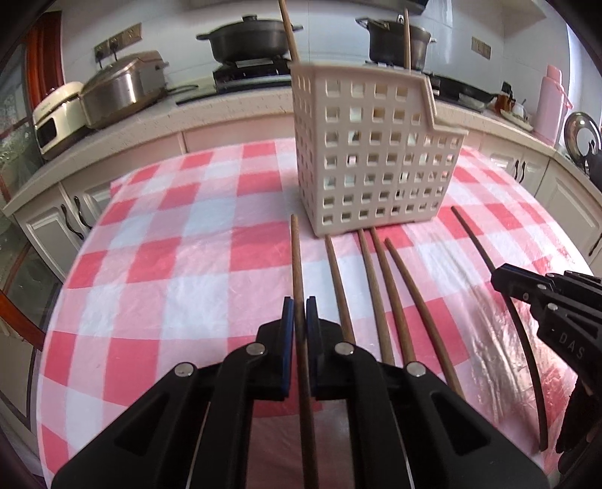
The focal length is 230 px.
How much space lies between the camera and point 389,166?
168mm

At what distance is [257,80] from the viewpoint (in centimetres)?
46.9

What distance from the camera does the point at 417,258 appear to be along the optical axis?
192 millimetres

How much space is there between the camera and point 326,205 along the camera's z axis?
18.7 centimetres

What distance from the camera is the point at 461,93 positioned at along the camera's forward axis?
58.9 cm

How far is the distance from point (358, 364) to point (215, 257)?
0.549ft

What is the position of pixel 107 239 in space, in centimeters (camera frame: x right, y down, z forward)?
(-25.4, -1.1, 22.7)

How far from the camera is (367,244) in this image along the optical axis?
0.677 ft

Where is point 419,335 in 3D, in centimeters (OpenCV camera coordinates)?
(8.6, 6.3, 14.3)

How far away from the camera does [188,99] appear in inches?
14.12

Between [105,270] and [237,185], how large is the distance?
0.649 ft

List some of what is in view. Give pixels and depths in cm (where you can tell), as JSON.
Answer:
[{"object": "rice cooker", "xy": [120, 90]}, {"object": "pink flask", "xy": [551, 97]}, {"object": "brown chopstick", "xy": [297, 256], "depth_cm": 19.2}, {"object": "beige slotted basket", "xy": [376, 150], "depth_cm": 15.6}]

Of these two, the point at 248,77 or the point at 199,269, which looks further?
the point at 248,77

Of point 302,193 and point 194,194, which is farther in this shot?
point 194,194

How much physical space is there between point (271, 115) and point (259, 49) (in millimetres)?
277

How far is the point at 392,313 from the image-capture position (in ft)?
0.513

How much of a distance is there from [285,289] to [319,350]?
103 millimetres

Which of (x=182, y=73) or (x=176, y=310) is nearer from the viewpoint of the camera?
(x=176, y=310)
